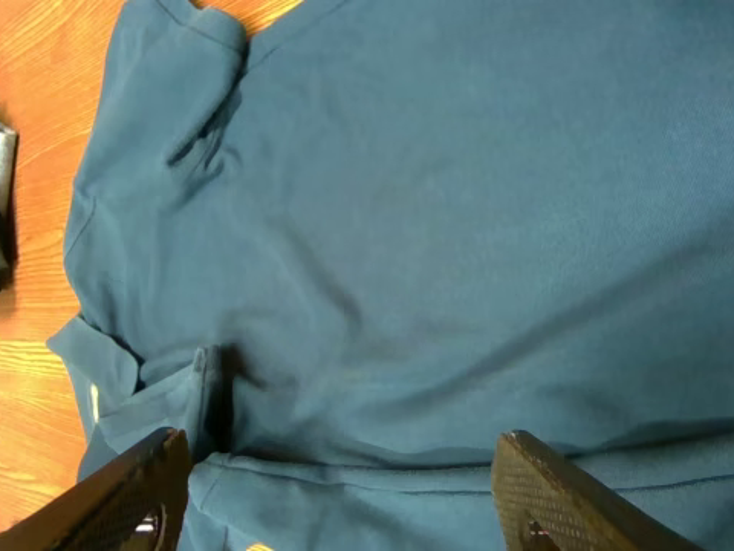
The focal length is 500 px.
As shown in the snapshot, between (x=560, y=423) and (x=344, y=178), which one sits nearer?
(x=560, y=423)

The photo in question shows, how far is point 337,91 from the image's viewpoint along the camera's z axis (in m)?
0.30

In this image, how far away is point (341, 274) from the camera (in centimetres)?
31.3

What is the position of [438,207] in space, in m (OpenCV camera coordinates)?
(0.039, -0.038, 0.277)

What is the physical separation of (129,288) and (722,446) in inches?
16.78

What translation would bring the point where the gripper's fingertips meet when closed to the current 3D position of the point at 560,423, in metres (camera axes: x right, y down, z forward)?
(0.100, 0.038, 0.153)

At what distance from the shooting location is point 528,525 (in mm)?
82

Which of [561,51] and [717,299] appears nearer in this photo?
[717,299]

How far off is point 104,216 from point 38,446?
12.36 inches

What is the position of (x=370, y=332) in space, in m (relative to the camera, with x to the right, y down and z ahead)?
(0.002, 0.035, 0.304)

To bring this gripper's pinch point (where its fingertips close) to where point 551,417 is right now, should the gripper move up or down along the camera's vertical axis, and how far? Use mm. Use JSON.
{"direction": "down", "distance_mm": 36}

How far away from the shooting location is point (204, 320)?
386 millimetres

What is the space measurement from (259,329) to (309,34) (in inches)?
7.98

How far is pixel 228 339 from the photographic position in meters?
0.37

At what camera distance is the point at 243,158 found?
35.3 centimetres

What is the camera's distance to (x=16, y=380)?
580 mm

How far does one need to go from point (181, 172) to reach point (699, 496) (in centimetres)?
36.1

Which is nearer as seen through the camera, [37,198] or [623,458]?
[623,458]

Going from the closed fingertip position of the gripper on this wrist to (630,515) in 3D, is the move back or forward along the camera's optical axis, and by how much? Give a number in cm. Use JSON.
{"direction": "back", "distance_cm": 3.2}

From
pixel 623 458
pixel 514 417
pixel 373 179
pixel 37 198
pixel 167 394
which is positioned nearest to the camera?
pixel 623 458

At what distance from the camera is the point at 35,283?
1.780ft

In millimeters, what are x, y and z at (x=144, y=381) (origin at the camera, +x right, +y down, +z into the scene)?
(-194, 93, 421)

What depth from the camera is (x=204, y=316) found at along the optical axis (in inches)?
15.19

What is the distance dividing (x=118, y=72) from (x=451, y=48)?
286 mm

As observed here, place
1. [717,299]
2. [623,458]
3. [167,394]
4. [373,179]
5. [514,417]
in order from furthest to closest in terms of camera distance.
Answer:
[167,394] > [373,179] > [514,417] > [623,458] > [717,299]

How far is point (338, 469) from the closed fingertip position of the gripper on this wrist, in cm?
24.5

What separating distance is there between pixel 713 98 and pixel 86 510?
254 millimetres
